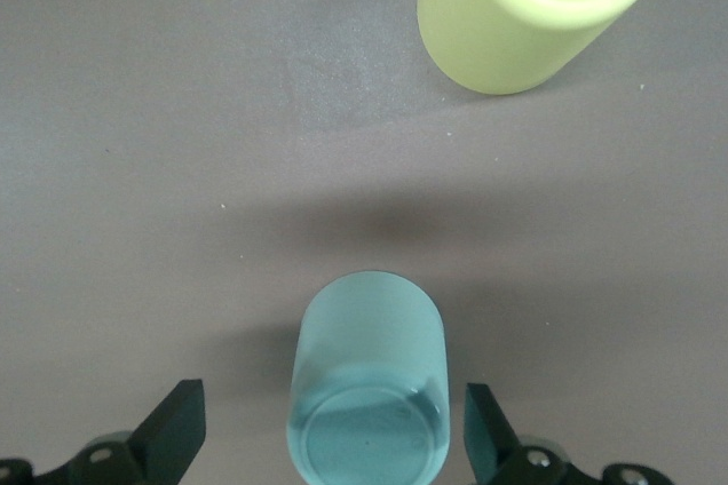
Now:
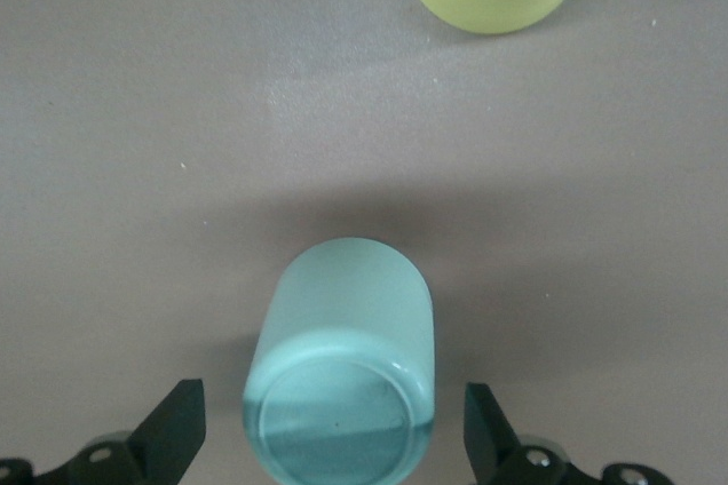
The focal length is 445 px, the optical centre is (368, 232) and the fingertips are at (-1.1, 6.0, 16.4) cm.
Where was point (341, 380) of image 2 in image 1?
[370, 406]
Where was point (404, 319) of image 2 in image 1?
[420, 349]
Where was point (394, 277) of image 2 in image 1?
[410, 309]
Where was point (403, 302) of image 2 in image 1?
[418, 333]
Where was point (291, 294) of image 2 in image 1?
[322, 325]
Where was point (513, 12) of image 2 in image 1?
[518, 80]
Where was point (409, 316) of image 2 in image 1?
[423, 345]
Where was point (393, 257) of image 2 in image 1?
[408, 290]
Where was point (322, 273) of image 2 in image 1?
[347, 307]
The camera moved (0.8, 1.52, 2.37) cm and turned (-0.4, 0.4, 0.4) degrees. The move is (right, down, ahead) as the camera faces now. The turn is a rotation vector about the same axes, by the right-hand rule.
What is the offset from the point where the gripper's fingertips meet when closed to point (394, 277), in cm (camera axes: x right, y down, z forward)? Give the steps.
In image 1: (410, 309)
Lens distortion: small
Without the rotation = (410, 309) rotated by (0.4, -0.4, -0.4) degrees = (407, 305)
Parallax in y = 305 - 277 = 28 px
Pixels from centre = 305 - 232 = 73 px
Depth = (focal length · move down - pixels from centre · move ahead) / parallax = (445 · 1.52 - 73 · 2.37) / 28 = (676.4 - 173.01) / 28 = 503.39 / 28 = 18.0 cm
Right of the camera = (x - centre x) · depth / focal length = (394 - 368) · 18.0 / 445 = 1.1 cm
Down from the camera = (y - centre y) · depth / focal length = (277 - 232) · 18.0 / 445 = 1.8 cm
Offset = (right, down, depth) - fingertips = (1.1, 1.8, 18.0) - (-1.1, 6.0, 16.4) = (2.2, -4.2, 1.6) cm
Between the fingers? no
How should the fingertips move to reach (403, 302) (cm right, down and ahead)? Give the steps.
In image 1: (418, 333)
Lens distortion: small
Without the rotation = (418, 333) rotated by (0.4, -0.4, -0.4) degrees = (415, 329)
Parallax in y = 329 - 302 = 27 px
Pixels from centre = 329 - 232 = 97 px
Depth = (focal length · move down - pixels from centre · move ahead) / parallax = (445 · 1.52 - 97 · 2.37) / 27 = (676.4 - 229.89) / 27 = 446.51 / 27 = 16.5 cm
Right of the camera = (x - centre x) · depth / focal length = (403 - 368) · 16.5 / 445 = 1.3 cm
Down from the camera = (y - centre y) · depth / focal length = (302 - 232) · 16.5 / 445 = 2.6 cm
Offset = (right, down, depth) - fingertips = (1.3, 2.6, 16.5) - (-1.1, 6.0, 16.4) = (2.4, -3.4, 0.1) cm
Between the fingers? no
